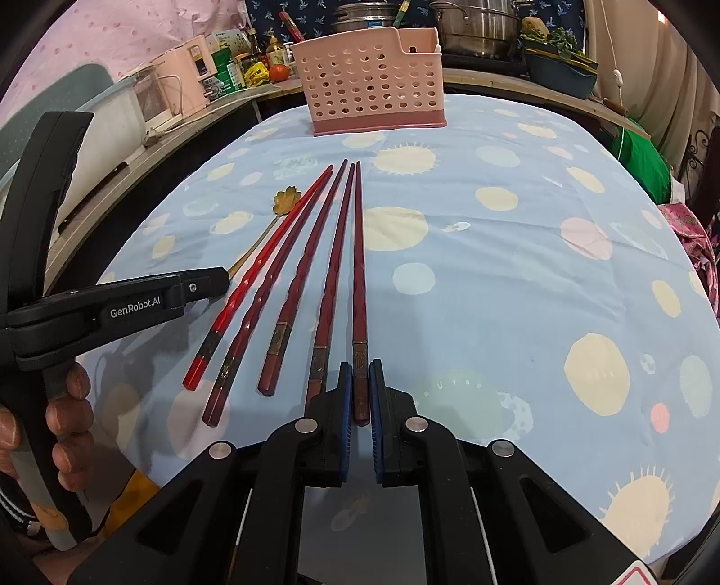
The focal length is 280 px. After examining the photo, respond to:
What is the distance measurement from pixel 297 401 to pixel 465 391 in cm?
7.8

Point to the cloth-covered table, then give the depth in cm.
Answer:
(517, 269), 14.9 cm

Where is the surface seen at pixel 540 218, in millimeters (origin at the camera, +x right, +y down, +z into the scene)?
(133, -62, 171)

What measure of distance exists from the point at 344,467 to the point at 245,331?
0.111m

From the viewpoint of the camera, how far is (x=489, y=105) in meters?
0.370

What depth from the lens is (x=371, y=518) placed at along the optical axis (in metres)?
0.088

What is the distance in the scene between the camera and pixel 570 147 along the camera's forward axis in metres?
0.250

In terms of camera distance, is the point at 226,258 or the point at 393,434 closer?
the point at 393,434

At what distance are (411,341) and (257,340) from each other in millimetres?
84

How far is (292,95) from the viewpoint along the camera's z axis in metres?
0.586

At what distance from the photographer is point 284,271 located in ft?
0.584

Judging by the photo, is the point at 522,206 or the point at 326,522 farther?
the point at 522,206

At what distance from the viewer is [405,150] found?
0.259 m

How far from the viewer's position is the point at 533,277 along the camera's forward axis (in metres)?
0.143

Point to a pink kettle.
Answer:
(189, 76)

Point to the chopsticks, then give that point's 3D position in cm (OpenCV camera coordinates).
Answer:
(298, 281), at (-3.9, -1.3, 16.7)

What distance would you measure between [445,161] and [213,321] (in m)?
0.242

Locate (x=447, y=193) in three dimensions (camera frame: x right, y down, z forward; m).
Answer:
(0.068, -0.087, 0.203)

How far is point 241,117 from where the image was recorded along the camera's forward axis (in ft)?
1.882
